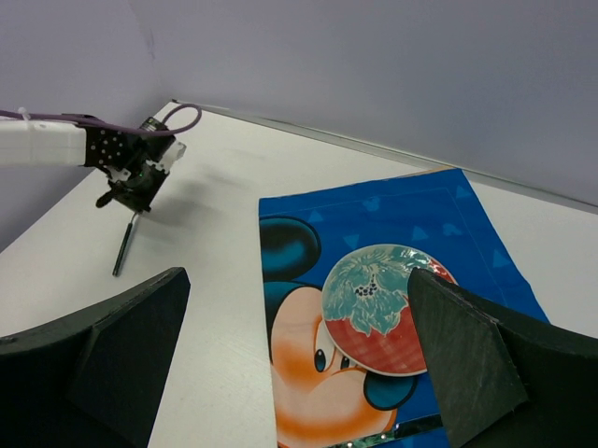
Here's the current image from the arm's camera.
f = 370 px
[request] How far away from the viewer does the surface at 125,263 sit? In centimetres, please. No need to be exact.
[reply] 70
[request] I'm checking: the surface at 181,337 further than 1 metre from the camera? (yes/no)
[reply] No.
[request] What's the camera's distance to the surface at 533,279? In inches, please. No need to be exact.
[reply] 23
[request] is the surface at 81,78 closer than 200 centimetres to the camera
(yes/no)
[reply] Yes.
